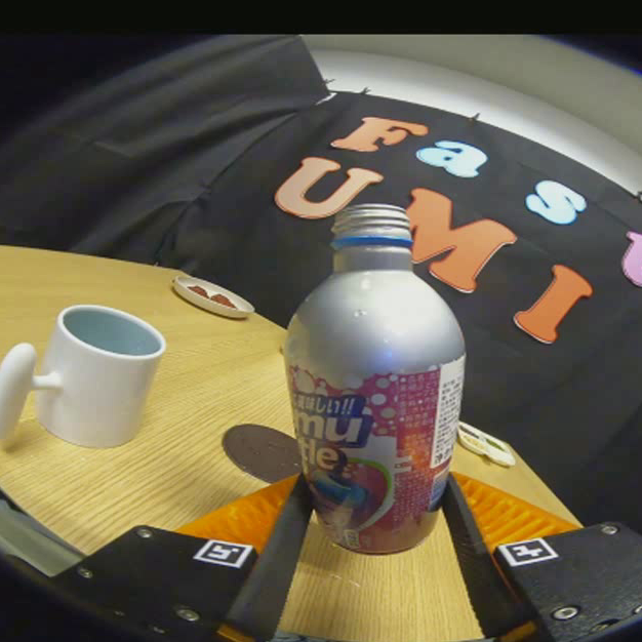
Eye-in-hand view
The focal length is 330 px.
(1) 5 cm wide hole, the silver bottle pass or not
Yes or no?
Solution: No
